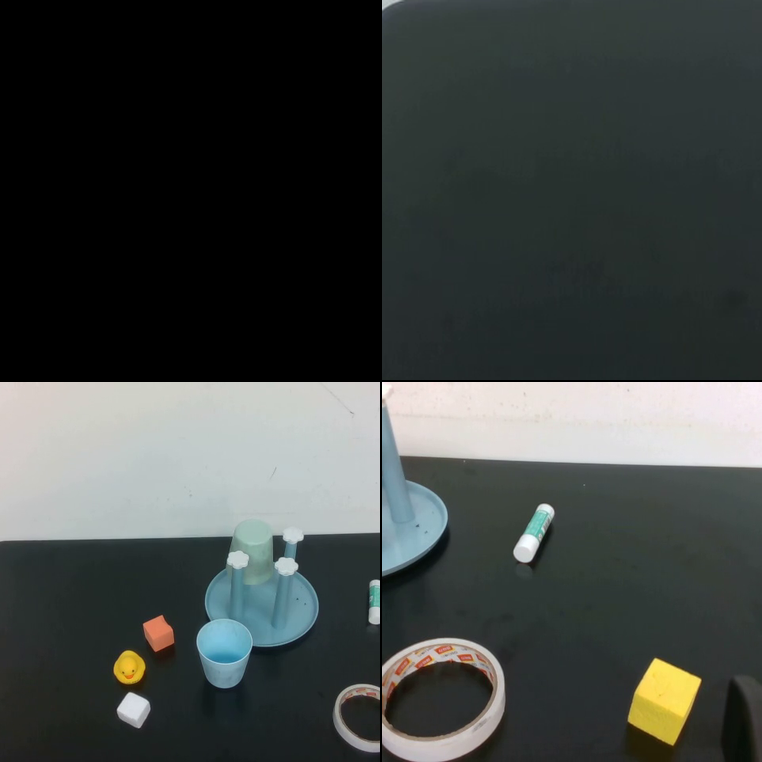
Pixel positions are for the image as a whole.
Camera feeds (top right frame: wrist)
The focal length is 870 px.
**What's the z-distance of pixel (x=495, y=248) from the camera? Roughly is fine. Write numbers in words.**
Four hundred fifty-nine millimetres.

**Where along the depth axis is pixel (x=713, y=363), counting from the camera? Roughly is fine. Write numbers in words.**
Three hundred ninety-five millimetres.

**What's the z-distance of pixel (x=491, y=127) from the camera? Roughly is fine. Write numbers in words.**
Five hundred forty-six millimetres.

